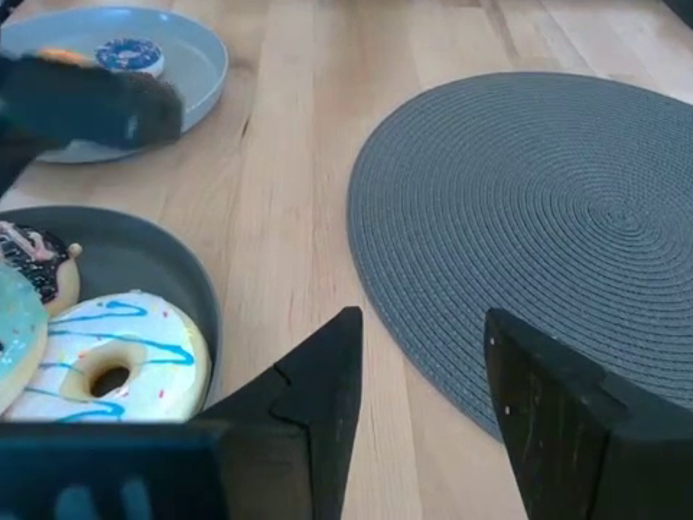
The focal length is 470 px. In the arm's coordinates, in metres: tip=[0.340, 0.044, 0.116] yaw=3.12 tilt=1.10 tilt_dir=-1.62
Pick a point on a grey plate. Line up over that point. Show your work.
Grey plate: pixel (133, 257)
Going straight down, the gripper lands at: (387, 498)
Error right in the picture ≈ -0.142 m
Error up in the picture ≈ 0.115 m
Picture right, in the arm's axes = (cos(yaw), sin(yaw)) = (cos(3.12), sin(3.12)) = (-1.000, 0.022)
Picture up, in the arm's axes = (-sin(yaw), cos(yaw)) = (-0.022, -1.000)
Move = error right * picture right + error up * picture up = -0.142 * (-1.000, 0.022) + 0.115 * (-0.022, -1.000) = (0.139, -0.118) m
New position = tip + move = (0.340, 0.044) + (0.139, -0.118) = (0.479, -0.074) m
Length of the move = sqrt(0.139^2 + (-0.118)^2) = 0.182 m
Lined up already (within 0.02 m)? 0.182 >= 0.02, so no
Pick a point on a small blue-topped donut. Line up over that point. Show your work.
Small blue-topped donut: pixel (127, 55)
Going straight down, the gripper lands at: (387, 498)
Error right in the picture ≈ -0.201 m
Error up in the picture ≈ 0.295 m
Picture right, in the arm's axes = (cos(yaw), sin(yaw)) = (cos(3.12), sin(3.12)) = (-1.000, 0.022)
Picture up, in the arm's axes = (-sin(yaw), cos(yaw)) = (-0.022, -1.000)
Move = error right * picture right + error up * picture up = -0.201 * (-1.000, 0.022) + 0.295 * (-0.022, -1.000) = (0.195, -0.299) m
New position = tip + move = (0.340, 0.044) + (0.195, -0.299) = (0.535, -0.255) m
Length of the move = sqrt(0.195^2 + (-0.299)^2) = 0.357 m
Lined up already (within 0.02 m)? 0.357 >= 0.02, so no
